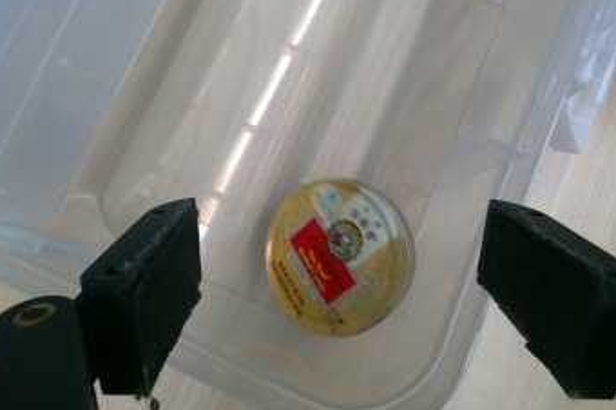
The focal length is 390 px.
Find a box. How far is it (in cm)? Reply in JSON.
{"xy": [125, 95], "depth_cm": 23.6}
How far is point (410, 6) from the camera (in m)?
0.235
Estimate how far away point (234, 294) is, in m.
0.216
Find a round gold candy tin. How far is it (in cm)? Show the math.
Pixel: (339, 245)
Edge pixels: (339, 180), (339, 334)
Size in the image = 334 - 180 = 154 px
Real size ≈ 7.4 cm
Depth = focal length * real size / size in the image = 390 * 7.4 / 154 = 18.7 cm
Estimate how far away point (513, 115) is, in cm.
22.3
